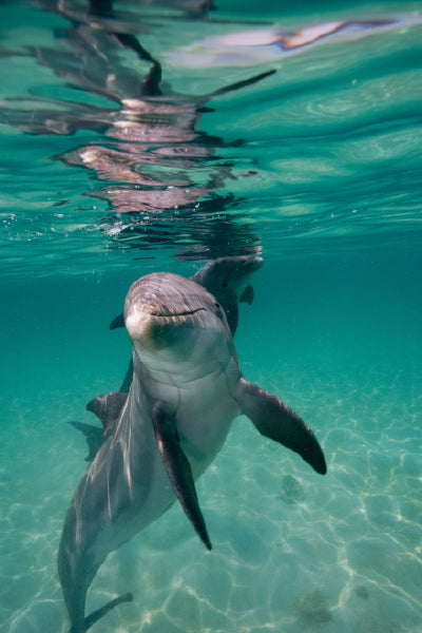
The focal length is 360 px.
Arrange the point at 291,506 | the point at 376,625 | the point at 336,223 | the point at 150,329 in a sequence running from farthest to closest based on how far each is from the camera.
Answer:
the point at 336,223
the point at 291,506
the point at 376,625
the point at 150,329

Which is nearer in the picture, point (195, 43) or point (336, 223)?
point (195, 43)

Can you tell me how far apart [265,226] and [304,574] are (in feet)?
44.5

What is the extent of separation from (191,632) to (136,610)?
1222mm

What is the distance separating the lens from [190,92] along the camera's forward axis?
5645mm

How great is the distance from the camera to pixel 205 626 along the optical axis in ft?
20.4

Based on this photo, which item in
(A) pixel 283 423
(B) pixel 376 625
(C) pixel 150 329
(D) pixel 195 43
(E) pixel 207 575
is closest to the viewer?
(C) pixel 150 329

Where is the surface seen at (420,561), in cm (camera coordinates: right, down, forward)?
(412, 483, 706)

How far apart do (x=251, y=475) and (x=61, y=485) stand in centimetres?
628

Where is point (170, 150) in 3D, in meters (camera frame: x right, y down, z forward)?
(-0.86, -3.53, 7.62)

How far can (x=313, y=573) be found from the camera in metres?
7.05

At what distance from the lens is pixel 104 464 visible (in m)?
4.92

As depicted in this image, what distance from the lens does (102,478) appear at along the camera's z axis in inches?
192

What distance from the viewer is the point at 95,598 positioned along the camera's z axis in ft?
23.4

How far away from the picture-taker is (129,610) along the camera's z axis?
6.76 m

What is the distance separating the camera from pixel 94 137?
6.94m

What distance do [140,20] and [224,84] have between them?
6.02ft

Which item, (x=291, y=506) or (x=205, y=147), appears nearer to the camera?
(x=205, y=147)

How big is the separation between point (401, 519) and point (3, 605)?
870 cm

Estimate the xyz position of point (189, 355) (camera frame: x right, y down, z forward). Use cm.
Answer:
(-17, 30, 284)

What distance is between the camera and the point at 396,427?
13695mm

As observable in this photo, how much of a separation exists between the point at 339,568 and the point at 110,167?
9.89 metres
